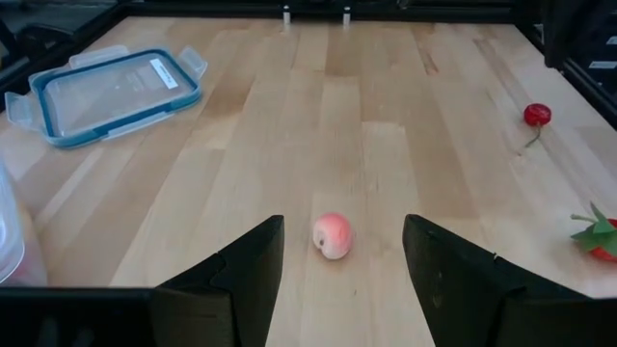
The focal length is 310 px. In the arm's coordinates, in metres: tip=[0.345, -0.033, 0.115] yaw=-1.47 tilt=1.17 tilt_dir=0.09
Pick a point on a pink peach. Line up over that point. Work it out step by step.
Pink peach: at (332, 236)
Where the gripper would land: below the picture
Gap right in the picture ≈ 0.007 m
Gap up in the picture ≈ 0.067 m
Picture right, in the arm's axes = (cos(yaw), sin(yaw)) = (cos(-1.47), sin(-1.47)) = (0.101, -0.995)
Picture up, in the arm's axes = (-sin(yaw), cos(yaw)) = (0.995, 0.101)
Move = gap right × picture right + gap up × picture up = 0.007 × (0.101, -0.995) + 0.067 × (0.995, 0.101) = (0.067, 0.000) m
New position = tip + move = (0.345, -0.033) + (0.067, 0.000) = (0.412, -0.033) m
Length of the move = √(0.067² + 0.000²) = 0.067 m
Lined up before moving (within 0.02 m)? 0.067 ≥ 0.02, so no
